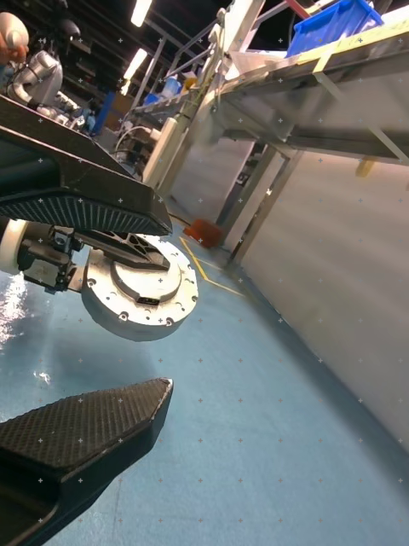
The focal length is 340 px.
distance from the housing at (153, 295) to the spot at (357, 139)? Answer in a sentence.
The real-world distance between the housing at (153, 295) and the spot at (357, 139) is approximately 70.5 centimetres.
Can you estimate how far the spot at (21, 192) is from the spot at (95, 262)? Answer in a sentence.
As the crow flies, the spot at (95, 262) to the spot at (21, 192) is 19.8 centimetres.
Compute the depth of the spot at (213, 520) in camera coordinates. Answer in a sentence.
The spot at (213, 520) appears at a camera distance of 23.3 centimetres.
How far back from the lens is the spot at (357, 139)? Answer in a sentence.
From the look of it, the spot at (357, 139) is 75.2 centimetres from the camera.
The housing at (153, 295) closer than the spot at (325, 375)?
Yes
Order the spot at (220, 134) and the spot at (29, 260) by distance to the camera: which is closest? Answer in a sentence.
In this photo, of the spot at (220, 134) and the spot at (29, 260), the one closer to the camera is the spot at (29, 260).
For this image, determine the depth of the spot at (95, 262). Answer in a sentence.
The distance from the camera to the spot at (95, 262) is 25.5 centimetres.
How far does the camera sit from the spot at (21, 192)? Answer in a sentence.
From the lens, the spot at (21, 192) is about 6.4 centimetres away.
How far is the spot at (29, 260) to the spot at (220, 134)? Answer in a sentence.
A string stretched from the spot at (29, 260) to the spot at (220, 134) would measure 88.7 centimetres.
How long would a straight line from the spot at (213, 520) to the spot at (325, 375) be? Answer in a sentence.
The real-world distance between the spot at (213, 520) and the spot at (325, 375) is approximately 42.1 centimetres.
